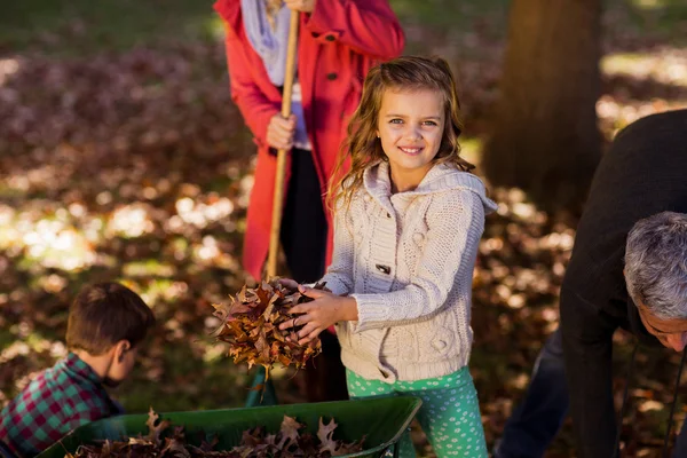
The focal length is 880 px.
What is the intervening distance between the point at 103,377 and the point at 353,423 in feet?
4.21

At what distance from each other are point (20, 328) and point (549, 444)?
354 centimetres

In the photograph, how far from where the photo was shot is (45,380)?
3648 millimetres

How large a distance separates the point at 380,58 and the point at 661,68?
9877 mm

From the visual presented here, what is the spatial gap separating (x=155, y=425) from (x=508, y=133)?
5.34m

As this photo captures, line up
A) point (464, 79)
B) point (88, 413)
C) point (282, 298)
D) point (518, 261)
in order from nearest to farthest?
point (282, 298) < point (88, 413) < point (518, 261) < point (464, 79)

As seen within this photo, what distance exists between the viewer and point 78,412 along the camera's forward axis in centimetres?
356

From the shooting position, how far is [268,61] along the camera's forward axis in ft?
13.1

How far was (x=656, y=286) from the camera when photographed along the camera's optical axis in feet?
8.52

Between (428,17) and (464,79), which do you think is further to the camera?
(428,17)

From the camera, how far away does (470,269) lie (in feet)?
10.3

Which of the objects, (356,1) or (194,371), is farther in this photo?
(194,371)

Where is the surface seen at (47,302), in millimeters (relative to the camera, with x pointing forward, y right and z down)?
(6230, -2097, 523)

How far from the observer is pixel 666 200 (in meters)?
3.04

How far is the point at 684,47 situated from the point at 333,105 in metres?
11.8

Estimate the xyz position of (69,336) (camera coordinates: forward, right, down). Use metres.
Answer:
(3.80, -1.18, 0.46)

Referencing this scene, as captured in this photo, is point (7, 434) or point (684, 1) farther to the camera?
point (684, 1)

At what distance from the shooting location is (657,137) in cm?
342

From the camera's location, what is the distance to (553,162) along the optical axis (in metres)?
7.58

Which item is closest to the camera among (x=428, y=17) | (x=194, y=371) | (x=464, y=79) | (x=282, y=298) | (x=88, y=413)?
(x=282, y=298)

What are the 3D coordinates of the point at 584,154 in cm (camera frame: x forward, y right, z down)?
(753, 206, -64)

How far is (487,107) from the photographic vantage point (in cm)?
1045

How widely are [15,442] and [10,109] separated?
27.6 ft
